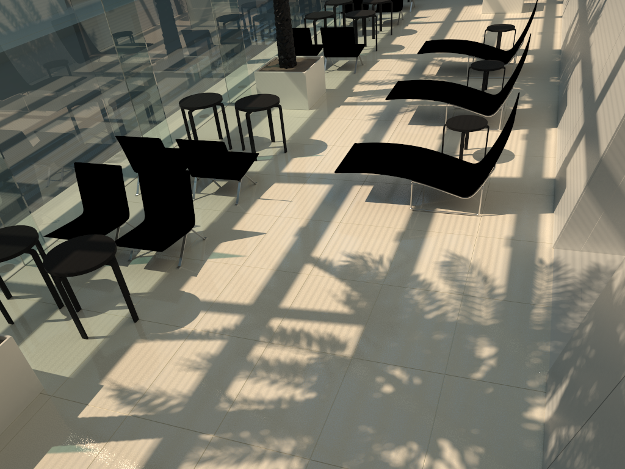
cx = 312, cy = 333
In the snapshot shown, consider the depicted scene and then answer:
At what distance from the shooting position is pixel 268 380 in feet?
15.3

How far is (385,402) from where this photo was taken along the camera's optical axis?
4.36 metres

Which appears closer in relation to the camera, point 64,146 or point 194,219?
point 194,219

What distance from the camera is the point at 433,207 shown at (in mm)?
6677

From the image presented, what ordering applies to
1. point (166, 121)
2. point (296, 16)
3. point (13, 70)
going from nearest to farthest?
point (13, 70)
point (166, 121)
point (296, 16)

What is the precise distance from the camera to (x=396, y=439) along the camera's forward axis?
13.4ft

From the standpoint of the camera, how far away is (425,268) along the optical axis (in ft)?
18.7

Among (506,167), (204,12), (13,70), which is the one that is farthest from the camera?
(204,12)

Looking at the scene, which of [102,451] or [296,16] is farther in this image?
[296,16]

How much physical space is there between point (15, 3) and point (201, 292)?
3780 millimetres

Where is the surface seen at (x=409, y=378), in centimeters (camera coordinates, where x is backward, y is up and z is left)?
(-453, -39, -82)

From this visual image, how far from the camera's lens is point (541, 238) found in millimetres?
5945

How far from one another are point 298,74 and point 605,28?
15.6ft

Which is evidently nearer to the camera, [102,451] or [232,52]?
[102,451]

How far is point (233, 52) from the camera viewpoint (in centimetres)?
972

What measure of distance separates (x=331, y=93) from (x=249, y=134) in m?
3.17

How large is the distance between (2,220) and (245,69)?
570 cm

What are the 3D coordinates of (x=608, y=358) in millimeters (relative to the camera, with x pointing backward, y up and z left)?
(-3275, -151, -1820)

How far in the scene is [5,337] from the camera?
14.5ft

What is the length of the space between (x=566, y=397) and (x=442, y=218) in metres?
3.26

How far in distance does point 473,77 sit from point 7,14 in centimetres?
796

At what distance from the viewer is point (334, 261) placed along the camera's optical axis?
597 cm

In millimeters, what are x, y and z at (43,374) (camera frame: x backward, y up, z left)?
(-4982, -384, 2523)
